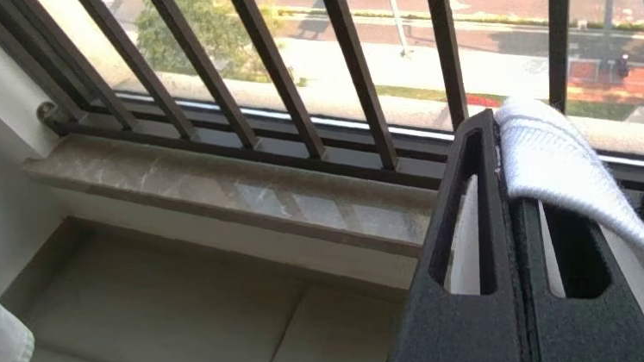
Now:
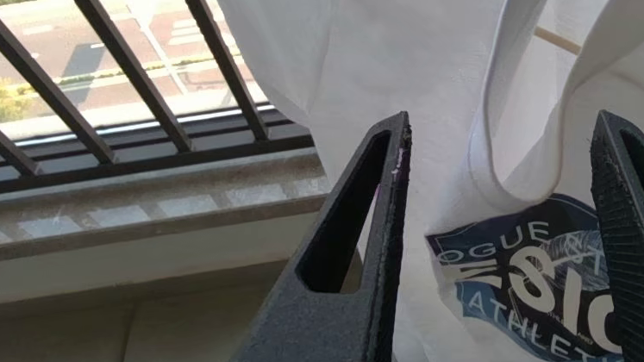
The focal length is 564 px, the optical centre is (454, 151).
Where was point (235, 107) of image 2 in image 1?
[446, 131]
